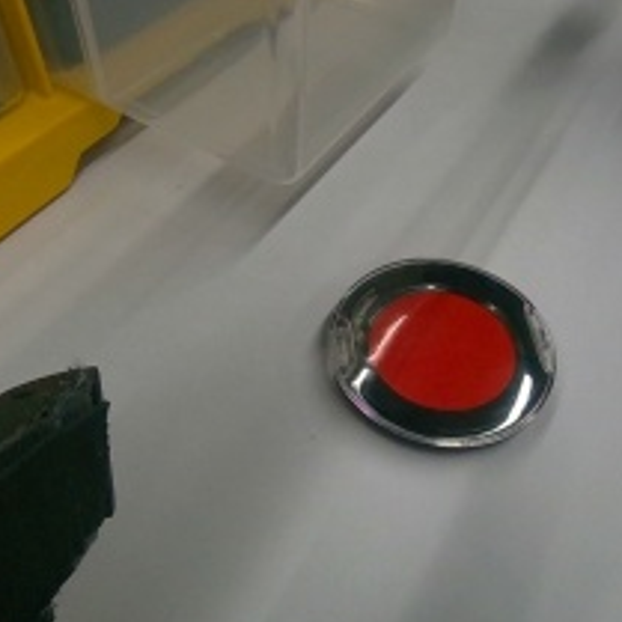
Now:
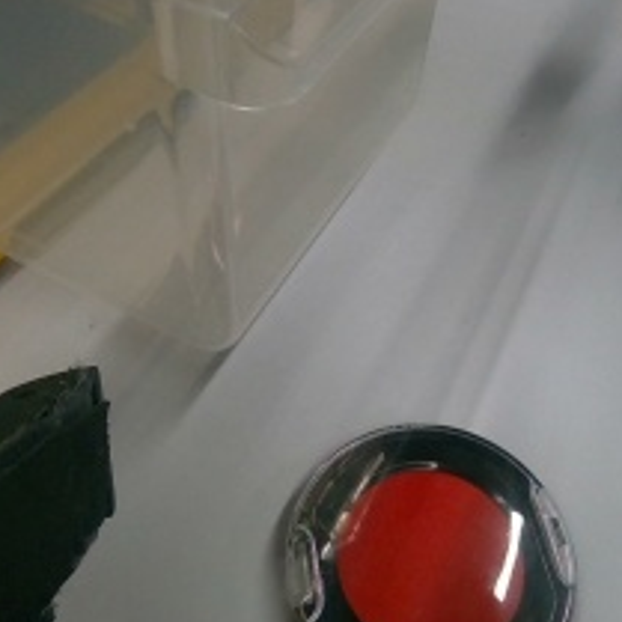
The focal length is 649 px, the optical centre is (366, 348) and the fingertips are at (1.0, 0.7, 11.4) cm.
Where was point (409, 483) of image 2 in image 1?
[429, 299]
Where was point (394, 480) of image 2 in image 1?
[418, 296]
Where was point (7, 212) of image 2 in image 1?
[124, 84]
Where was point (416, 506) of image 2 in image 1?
[434, 314]
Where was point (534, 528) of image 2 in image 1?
[525, 334]
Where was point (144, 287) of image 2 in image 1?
[239, 146]
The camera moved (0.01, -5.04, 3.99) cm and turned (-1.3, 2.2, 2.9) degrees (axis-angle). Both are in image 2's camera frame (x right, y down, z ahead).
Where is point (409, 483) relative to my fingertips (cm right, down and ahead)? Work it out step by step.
In image 1: (429, 299)
Lens distortion: small
Corrected for the turn = (429, 299) rotated by (1.3, -2.2, -2.9) degrees = (401, 282)
Parallax in y = 282 - 483 = -201 px
Pixels from centre = 282 - 348 = -66 px
Depth = (focal length * move down - pixels from centre * move ahead) / parallax = (649 * (-5.04) - (-66) * 3.99) / (-201) = (-3270.96 - (-263.34)) / (-201) = -3007.62 / (-201) = 15.0 cm
Right of the camera = (x - centre x) * depth / focal length = (409 - 366) * 15.0 / 649 = 1.0 cm
Down from the camera = (y - centre y) * depth / focal length = (483 - 348) * 15.0 / 649 = 3.1 cm
From the fingertips = (right, down, depth) - fingertips = (1.0, 3.1, 15.0) - (1.0, 0.7, 11.4) = (0.0, 2.4, 3.6) cm
Between the fingers? no
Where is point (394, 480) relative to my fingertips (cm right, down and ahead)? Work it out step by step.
In image 1: (418, 296)
Lens distortion: small
Corrected for the turn = (418, 296) rotated by (1.3, -2.2, -2.9) degrees = (390, 279)
Parallax in y = 279 - 480 = -201 px
Pixels from centre = 279 - 348 = -69 px
Depth = (focal length * move down - pixels from centre * move ahead) / parallax = (649 * (-5.04) - (-69) * 3.99) / (-201) = (-3270.96 - (-275.31)) / (-201) = -2995.65 / (-201) = 14.9 cm
Right of the camera = (x - centre x) * depth / focal length = (394 - 366) * 14.9 / 649 = 0.6 cm
Down from the camera = (y - centre y) * depth / focal length = (480 - 348) * 14.9 / 649 = 3.0 cm
From the fingertips = (right, down, depth) - fingertips = (0.6, 3.0, 14.9) - (1.0, 0.7, 11.4) = (-0.4, 2.3, 3.5) cm
Between the fingers? no
